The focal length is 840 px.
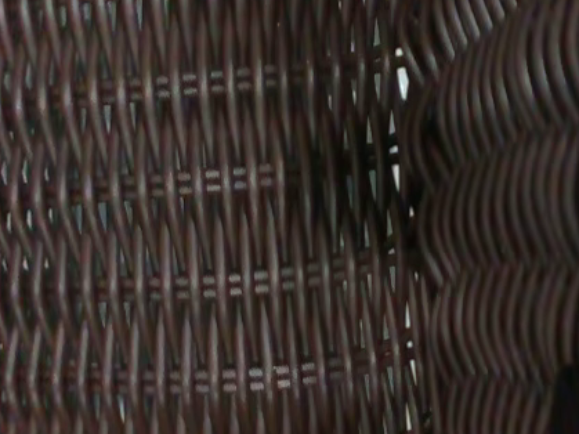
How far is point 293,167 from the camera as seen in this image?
0.218 metres

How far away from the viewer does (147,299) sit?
225mm

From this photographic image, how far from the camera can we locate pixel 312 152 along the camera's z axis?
0.217 m

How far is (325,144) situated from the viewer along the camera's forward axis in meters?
0.217

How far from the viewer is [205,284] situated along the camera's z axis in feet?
0.728
